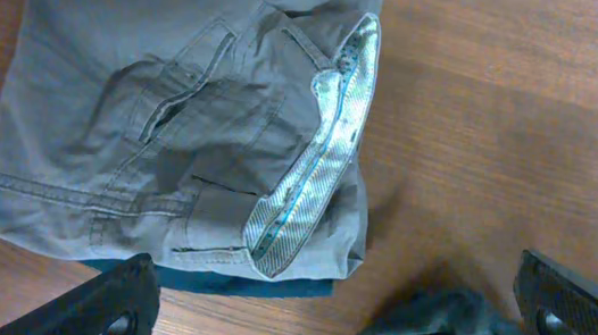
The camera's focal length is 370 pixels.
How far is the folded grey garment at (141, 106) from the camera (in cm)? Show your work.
Real size ≈ 25.8 cm
Edges: (0, 96), (364, 123)
Size in pixels = √((364 − 0)² + (123 − 96)²) = 365 px
Depth = focal length × real size ÷ size in pixels = 370 × 25.8 ÷ 365 = 26.2 cm
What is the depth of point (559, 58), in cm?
35.1
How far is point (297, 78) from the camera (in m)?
0.25
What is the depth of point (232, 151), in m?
0.26
